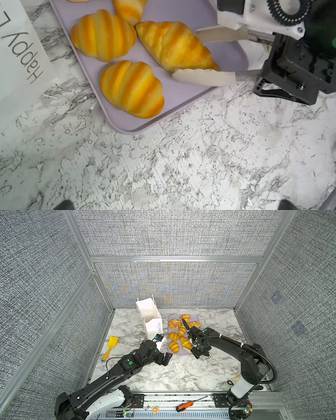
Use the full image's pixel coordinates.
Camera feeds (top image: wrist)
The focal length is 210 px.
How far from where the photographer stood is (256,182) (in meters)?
0.308

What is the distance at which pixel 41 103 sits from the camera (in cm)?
27.6

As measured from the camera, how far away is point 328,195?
33.0 cm

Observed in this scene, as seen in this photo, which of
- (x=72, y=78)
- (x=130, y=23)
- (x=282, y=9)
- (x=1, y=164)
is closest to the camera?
(x=282, y=9)

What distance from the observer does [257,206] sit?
297mm

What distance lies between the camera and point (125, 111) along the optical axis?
283 mm

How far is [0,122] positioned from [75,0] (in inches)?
7.85

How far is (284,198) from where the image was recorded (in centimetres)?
31.0

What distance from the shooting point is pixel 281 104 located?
36.9 centimetres

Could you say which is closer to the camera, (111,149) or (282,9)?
(282,9)

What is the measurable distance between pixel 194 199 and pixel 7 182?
0.222 metres

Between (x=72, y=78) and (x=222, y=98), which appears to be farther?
(x=222, y=98)

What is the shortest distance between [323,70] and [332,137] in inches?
9.82

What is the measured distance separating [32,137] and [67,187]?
0.073 metres

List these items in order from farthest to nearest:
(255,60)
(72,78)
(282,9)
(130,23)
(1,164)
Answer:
(255,60), (130,23), (72,78), (1,164), (282,9)

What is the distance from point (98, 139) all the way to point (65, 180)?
0.057 metres

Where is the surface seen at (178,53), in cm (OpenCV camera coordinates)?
(1.8, -7.2, 30.3)

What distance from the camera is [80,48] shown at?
29.5 centimetres

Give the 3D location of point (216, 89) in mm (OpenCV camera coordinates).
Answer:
(84, -25, 347)

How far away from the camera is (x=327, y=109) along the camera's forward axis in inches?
15.43

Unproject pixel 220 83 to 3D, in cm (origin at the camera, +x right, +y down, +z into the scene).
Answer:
(7.5, -2.8, 28.5)

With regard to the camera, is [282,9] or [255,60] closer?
[282,9]

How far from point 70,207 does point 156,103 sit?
192 millimetres
